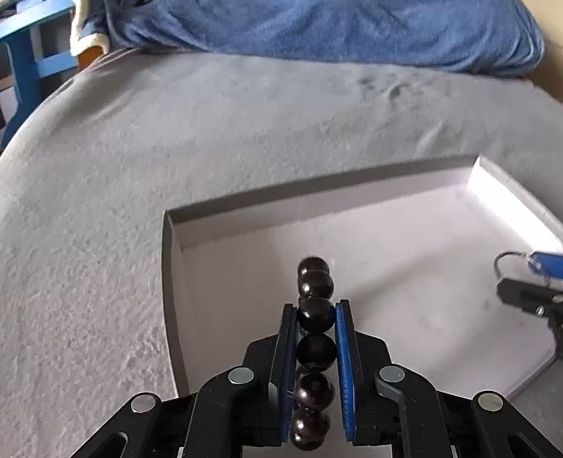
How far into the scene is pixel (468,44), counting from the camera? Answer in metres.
Roughly 0.658 m
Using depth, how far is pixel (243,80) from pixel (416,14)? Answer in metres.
Roughly 0.581 m
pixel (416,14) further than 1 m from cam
No
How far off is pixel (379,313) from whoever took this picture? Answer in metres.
Roughly 0.190 m
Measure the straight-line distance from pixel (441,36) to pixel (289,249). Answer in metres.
Roughly 0.816 m
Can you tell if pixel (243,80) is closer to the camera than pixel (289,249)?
No
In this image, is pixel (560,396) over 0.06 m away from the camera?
Yes
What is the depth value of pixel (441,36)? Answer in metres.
Roughly 0.681 m
